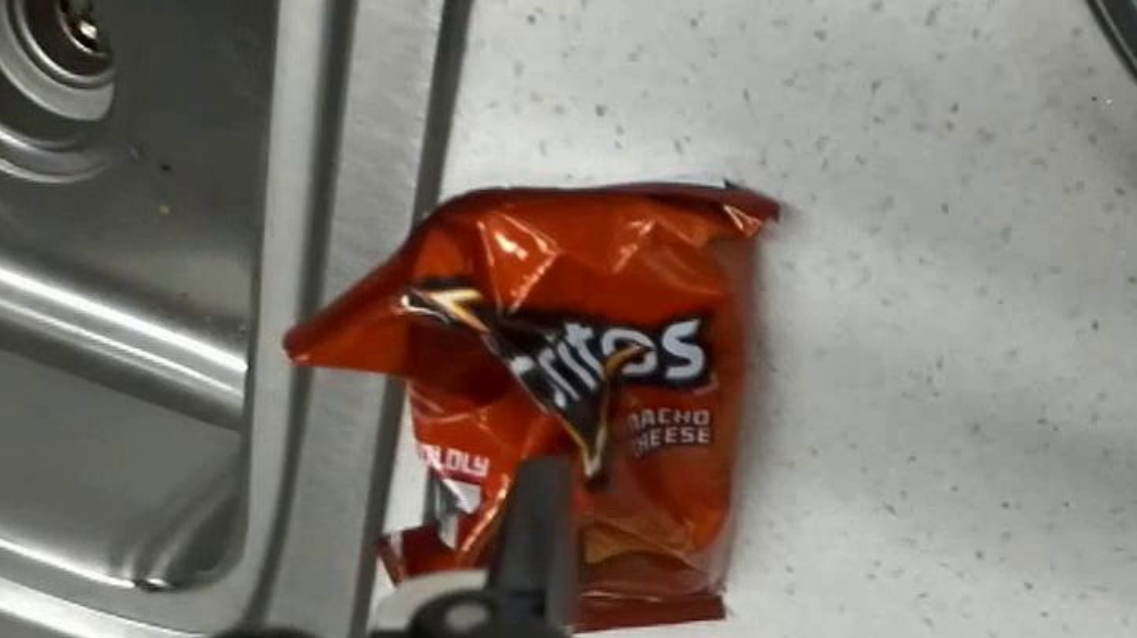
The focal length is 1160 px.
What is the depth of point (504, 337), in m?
0.26
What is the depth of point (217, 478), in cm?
46.8
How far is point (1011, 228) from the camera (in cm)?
28.5
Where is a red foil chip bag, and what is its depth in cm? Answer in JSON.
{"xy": [555, 303], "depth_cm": 27.5}
